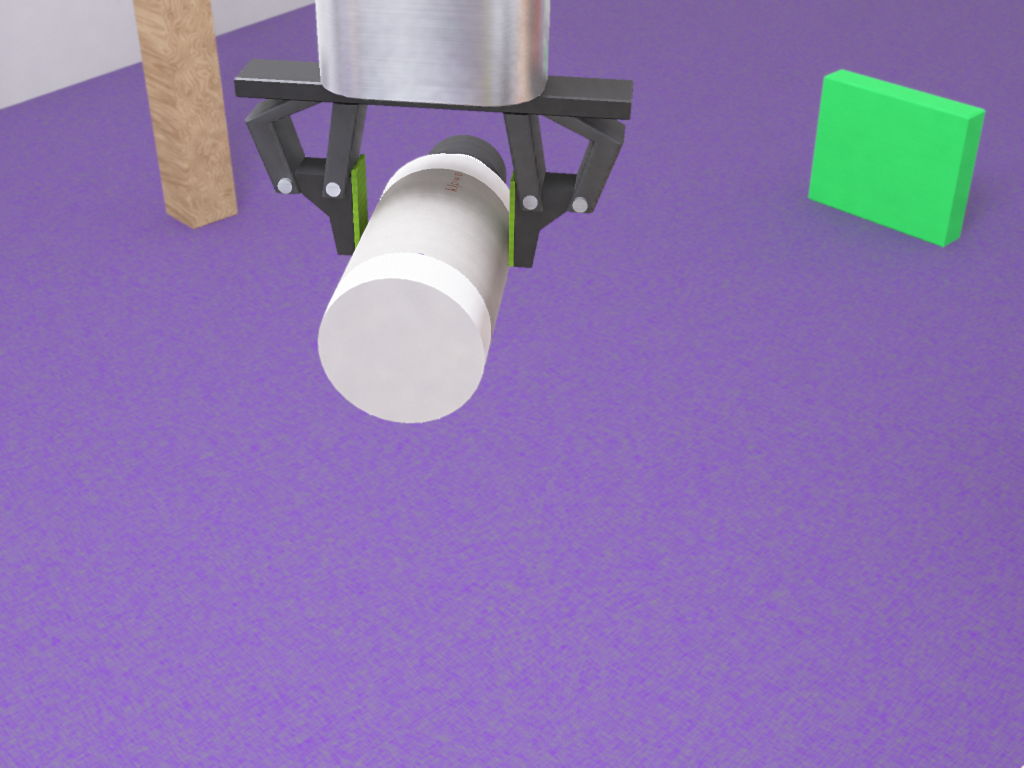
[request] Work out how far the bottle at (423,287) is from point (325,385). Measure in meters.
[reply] 1.95
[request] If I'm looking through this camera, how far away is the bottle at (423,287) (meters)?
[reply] 0.35
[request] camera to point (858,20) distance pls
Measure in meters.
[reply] 4.07
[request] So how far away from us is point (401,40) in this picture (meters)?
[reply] 0.35
